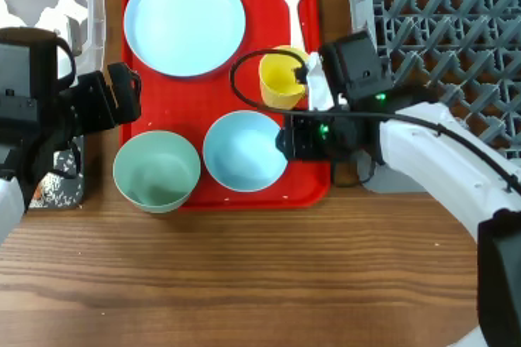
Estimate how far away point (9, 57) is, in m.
0.572
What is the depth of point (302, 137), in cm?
79.7
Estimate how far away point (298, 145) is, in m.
0.793
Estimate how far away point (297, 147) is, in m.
0.792
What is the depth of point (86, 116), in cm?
69.9
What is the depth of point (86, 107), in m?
0.698
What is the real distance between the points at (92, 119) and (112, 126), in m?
0.024
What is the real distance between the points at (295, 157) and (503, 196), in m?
0.330
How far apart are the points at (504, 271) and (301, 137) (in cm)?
37.8
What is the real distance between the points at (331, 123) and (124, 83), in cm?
24.4
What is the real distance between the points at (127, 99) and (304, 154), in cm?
23.1
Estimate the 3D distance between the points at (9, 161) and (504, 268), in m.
0.387
